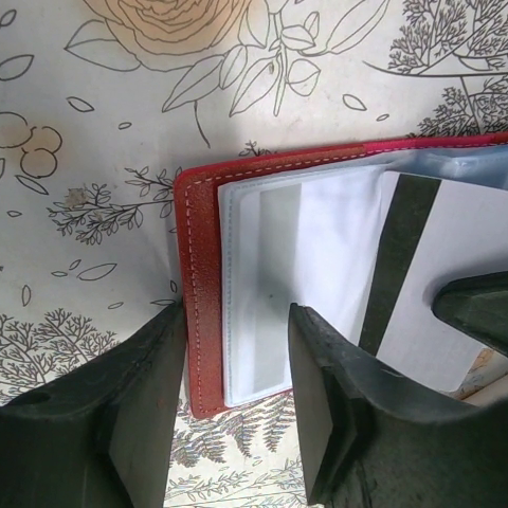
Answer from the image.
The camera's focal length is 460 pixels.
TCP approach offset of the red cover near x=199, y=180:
1.1 cm
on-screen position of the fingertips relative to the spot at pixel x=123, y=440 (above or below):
above
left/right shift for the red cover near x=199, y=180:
left: 1.0 cm
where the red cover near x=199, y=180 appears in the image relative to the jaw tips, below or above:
above
